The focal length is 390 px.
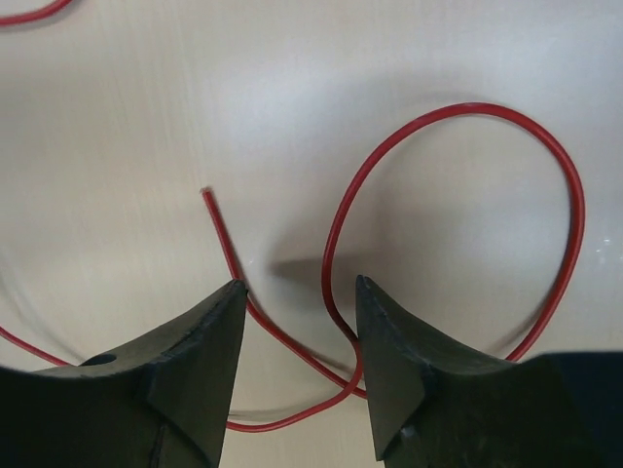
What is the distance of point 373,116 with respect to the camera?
5.31 inches

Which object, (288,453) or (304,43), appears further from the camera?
(288,453)

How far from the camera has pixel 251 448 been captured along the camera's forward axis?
199 millimetres

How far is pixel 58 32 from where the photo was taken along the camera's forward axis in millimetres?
155

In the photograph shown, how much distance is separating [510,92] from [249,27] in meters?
0.09

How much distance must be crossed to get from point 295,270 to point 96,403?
0.373 feet

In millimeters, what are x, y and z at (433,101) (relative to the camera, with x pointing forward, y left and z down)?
(129, -40, -45)

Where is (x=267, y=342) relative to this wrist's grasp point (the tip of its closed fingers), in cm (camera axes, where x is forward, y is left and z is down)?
(2.6, 1.6, 2.9)

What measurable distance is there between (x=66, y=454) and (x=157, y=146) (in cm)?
13.4

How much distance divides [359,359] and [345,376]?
1.3 centimetres

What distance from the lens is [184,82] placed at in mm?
148

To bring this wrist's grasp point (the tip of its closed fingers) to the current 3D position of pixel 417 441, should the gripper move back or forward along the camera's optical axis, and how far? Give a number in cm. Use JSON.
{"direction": "back", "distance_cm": 8.2}

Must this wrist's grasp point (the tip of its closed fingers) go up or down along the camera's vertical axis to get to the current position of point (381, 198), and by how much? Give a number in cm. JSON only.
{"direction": "up", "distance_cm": 3.3}

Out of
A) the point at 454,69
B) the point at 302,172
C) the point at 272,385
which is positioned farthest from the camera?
the point at 272,385

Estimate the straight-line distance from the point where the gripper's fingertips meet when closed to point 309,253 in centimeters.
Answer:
1.5

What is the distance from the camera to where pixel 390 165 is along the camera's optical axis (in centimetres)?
13.8

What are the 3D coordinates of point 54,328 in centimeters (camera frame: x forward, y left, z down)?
(20.9, 14.2, 5.0)

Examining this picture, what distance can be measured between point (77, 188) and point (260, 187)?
9.1cm

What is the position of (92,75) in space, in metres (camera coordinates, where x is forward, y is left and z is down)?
(0.157, 0.091, -0.067)

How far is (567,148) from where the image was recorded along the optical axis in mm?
123

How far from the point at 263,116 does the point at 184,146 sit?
0.04 meters

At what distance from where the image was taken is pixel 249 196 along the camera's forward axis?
0.16 meters

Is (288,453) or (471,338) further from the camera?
(288,453)

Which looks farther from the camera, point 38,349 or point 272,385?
point 38,349

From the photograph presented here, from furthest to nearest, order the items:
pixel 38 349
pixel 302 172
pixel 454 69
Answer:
pixel 38 349, pixel 302 172, pixel 454 69

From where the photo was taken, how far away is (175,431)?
0.07 m

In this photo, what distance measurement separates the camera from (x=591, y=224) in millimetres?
128
